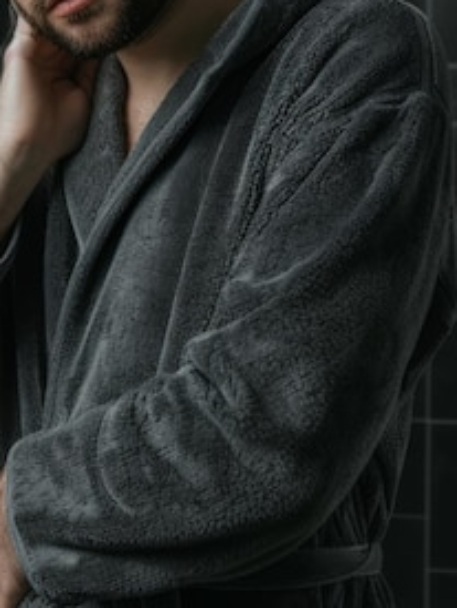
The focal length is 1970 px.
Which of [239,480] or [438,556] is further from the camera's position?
[438,556]

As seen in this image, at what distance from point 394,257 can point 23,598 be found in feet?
1.48

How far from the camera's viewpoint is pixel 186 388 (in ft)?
5.07

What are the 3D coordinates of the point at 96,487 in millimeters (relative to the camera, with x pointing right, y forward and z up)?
(-105, 1560, -146)

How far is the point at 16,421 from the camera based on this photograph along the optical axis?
1821 mm

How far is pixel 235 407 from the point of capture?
4.99 ft

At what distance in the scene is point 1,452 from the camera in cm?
183

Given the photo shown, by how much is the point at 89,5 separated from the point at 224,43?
0.12 metres

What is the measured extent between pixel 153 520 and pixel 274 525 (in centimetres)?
10

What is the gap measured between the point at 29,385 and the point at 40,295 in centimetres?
8

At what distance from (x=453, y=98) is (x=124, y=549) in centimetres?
111

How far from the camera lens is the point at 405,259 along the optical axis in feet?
5.14

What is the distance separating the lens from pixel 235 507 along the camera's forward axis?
153 cm

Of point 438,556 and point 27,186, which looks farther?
point 438,556

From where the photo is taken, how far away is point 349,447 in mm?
1553

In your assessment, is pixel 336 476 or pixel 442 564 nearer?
pixel 336 476

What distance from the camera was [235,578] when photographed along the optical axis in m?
1.60

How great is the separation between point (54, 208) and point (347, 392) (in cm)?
40

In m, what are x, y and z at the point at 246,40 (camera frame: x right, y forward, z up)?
(0.01, 1.67, 0.22)

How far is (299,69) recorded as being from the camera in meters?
1.64

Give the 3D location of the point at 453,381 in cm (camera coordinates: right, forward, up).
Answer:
(29, 255, -10)
